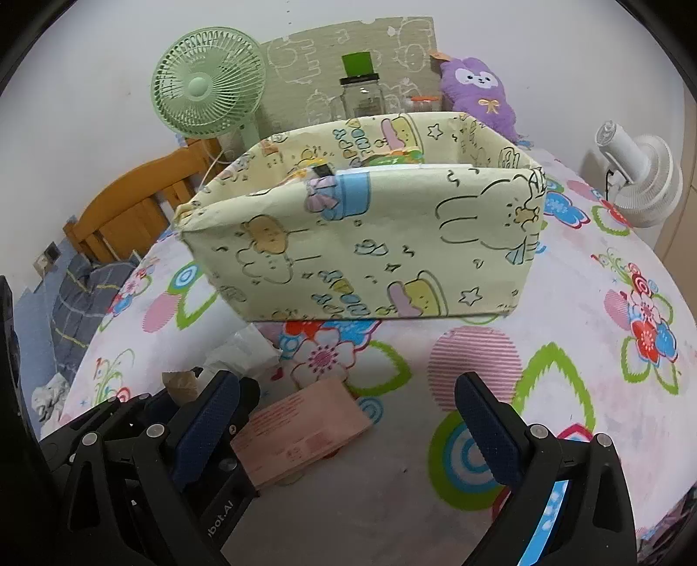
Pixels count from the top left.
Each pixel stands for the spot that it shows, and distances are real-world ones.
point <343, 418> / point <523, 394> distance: 99 millimetres.
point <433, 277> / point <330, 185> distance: 70 millimetres.
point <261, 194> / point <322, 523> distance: 157 millimetres.
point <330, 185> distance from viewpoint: 101 millimetres.
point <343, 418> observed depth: 128 millimetres.
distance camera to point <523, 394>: 117 millimetres.
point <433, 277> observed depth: 133 millimetres.
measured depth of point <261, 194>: 108 millimetres.
